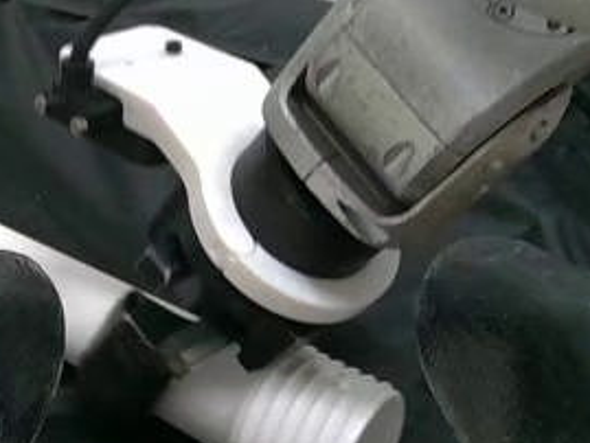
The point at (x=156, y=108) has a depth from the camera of 26 cm.
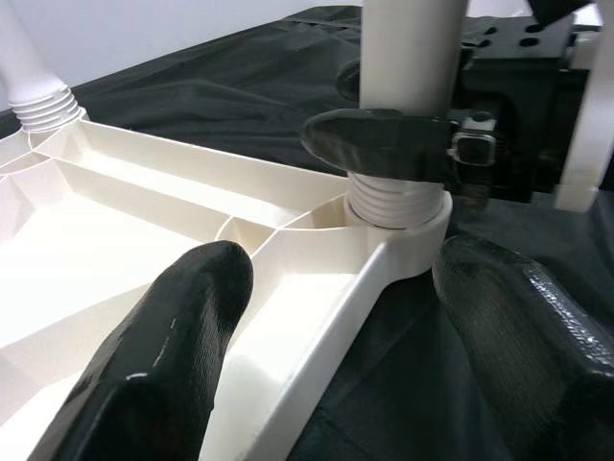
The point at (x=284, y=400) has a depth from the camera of 12 cm.
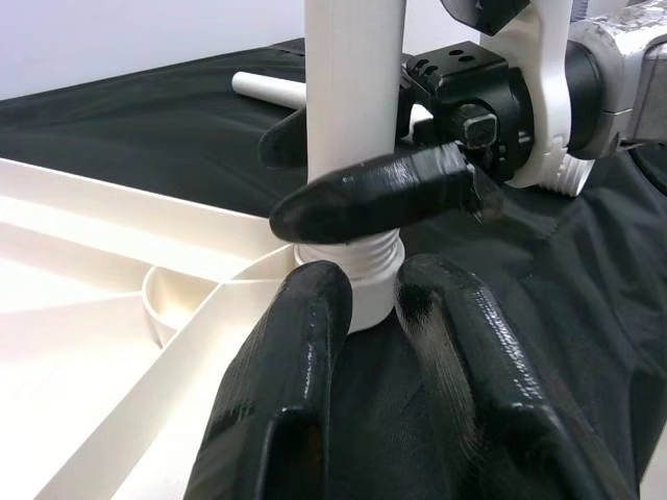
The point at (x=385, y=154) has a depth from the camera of 14 cm.
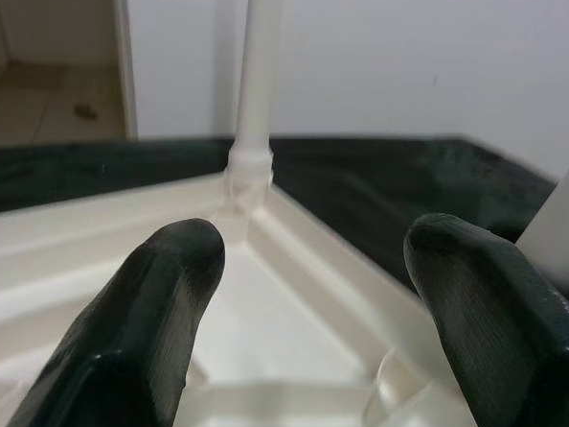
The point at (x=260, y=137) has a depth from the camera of 36 cm.
